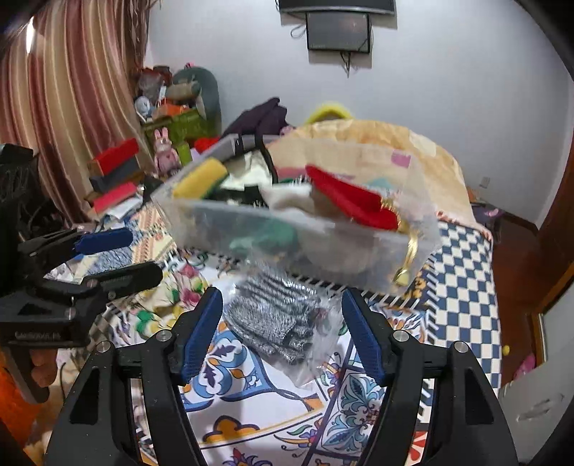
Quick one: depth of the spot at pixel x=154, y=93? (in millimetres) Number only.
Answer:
1369
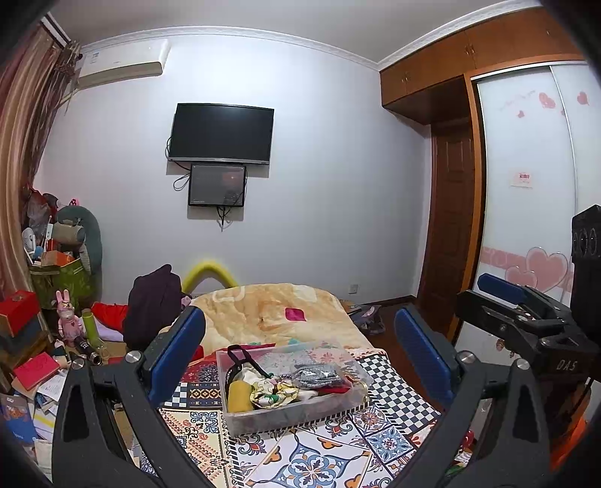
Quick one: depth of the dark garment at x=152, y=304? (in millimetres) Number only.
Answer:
791
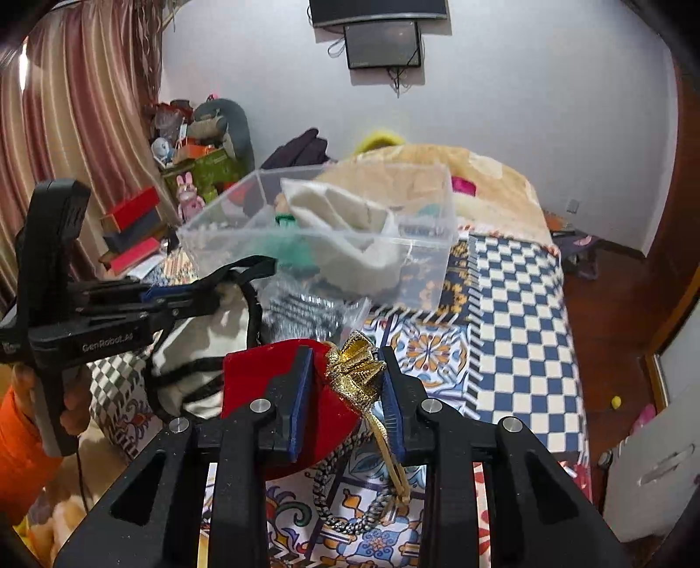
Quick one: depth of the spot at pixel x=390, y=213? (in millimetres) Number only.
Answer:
244
